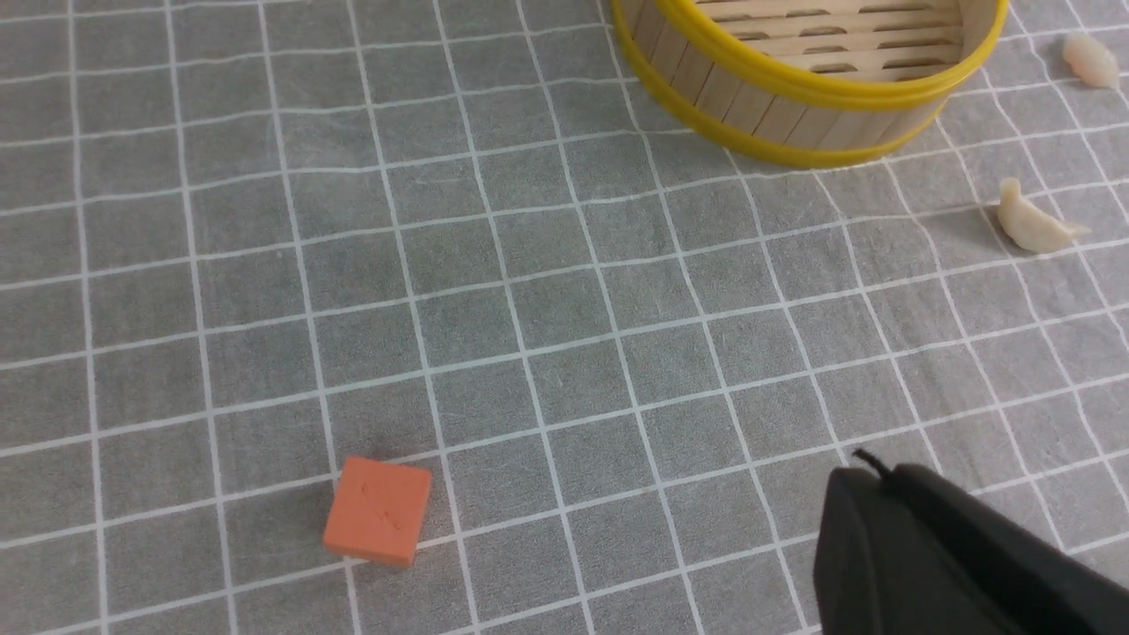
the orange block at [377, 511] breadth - 36 millimeters.
